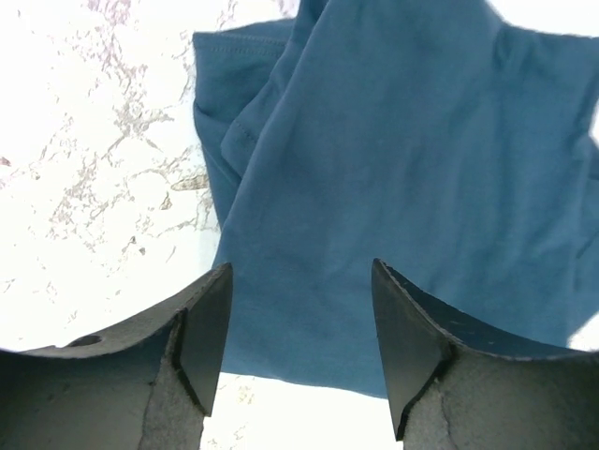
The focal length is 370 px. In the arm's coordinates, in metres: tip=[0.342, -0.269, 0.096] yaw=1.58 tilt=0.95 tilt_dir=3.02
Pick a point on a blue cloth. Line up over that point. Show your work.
Blue cloth: at (410, 133)
Spot straight below the gripper: (284, 266)
Gap right in the image ≈ 0.076 m
Gap up in the image ≈ 0.078 m
Image right, in the arm's axes = (cos(yaw), sin(yaw)) = (cos(1.58), sin(1.58)) = (-0.009, 1.000)
Image up, in the arm's axes = (-sin(yaw), cos(yaw)) = (-1.000, -0.009)
Move = gap right × image right + gap up × image up = 0.076 × (-0.009, 1.000) + 0.078 × (-1.000, -0.009) = (-0.079, 0.075) m
Goal = tip + move = (0.342, -0.269) + (-0.079, 0.075) = (0.263, -0.194) m
Length of the move = √((-0.079)² + 0.075²) = 0.109 m
Lined up before moving (within 0.02 m)? 0.109 ≥ 0.02, so no
